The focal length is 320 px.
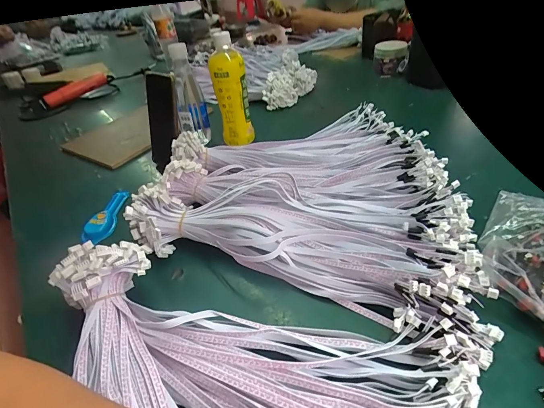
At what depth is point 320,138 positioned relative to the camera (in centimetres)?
59.7

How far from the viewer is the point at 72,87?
1.15 meters

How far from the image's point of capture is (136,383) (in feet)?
0.92

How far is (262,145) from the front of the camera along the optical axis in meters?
0.57

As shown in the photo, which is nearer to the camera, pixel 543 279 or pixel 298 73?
pixel 543 279

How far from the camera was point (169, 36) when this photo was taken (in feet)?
3.14

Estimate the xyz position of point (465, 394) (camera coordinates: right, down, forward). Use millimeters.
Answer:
(149, 147, 246)

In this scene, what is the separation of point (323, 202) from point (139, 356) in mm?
278

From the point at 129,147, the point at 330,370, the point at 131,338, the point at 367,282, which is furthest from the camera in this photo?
the point at 129,147

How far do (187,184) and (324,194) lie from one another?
206 mm

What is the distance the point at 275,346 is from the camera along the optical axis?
300 millimetres

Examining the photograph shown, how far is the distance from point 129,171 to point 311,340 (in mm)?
518

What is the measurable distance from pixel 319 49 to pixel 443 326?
99.8cm

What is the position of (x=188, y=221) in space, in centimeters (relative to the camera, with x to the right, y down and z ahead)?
(-11.1, 2.3, 42.5)

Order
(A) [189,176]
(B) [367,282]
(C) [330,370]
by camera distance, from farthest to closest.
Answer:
(A) [189,176], (B) [367,282], (C) [330,370]

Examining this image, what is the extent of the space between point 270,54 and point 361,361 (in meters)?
0.99

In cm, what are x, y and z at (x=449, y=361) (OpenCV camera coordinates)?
(14.8, 13.2, 26.8)

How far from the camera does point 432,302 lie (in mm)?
309

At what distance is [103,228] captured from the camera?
0.48 m

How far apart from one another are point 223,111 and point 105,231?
29.1cm

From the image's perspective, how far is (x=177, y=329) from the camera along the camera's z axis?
31.6 cm

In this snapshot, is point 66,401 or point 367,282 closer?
point 66,401
